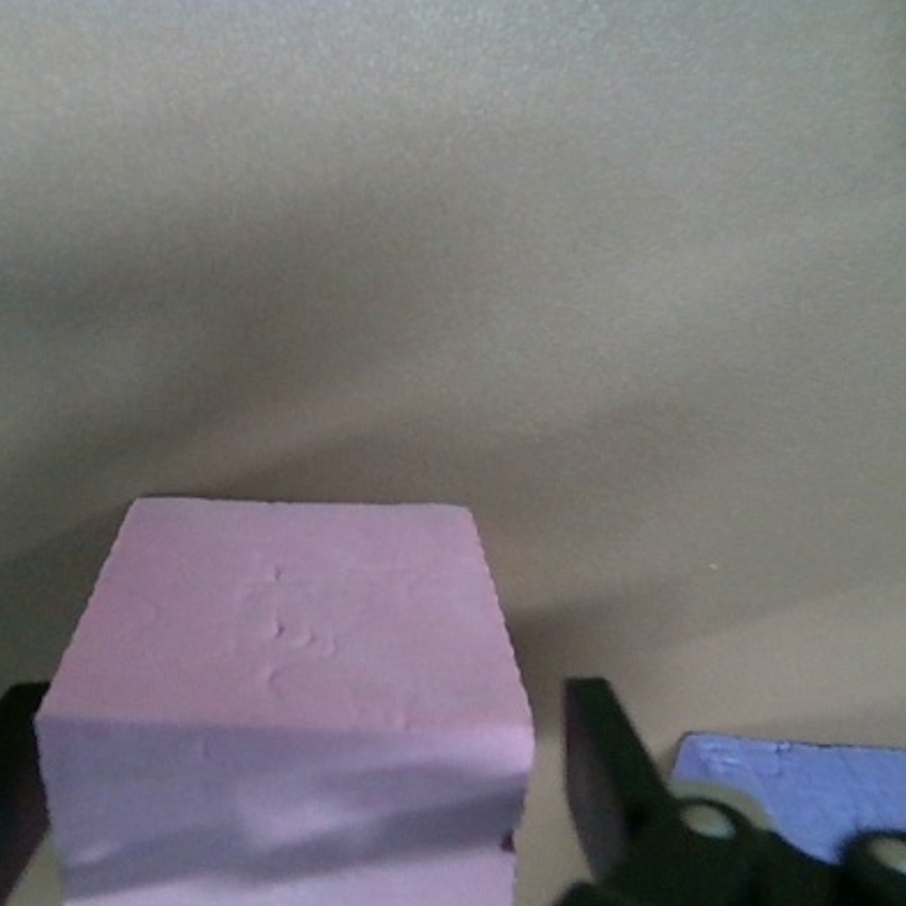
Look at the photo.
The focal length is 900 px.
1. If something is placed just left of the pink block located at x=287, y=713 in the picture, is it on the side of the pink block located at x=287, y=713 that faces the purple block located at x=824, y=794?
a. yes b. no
b.
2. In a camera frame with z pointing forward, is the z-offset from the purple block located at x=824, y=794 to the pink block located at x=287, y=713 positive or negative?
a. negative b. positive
a.
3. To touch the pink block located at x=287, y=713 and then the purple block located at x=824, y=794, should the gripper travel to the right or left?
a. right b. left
a.
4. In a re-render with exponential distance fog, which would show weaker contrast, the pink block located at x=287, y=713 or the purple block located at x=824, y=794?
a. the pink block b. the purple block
b.
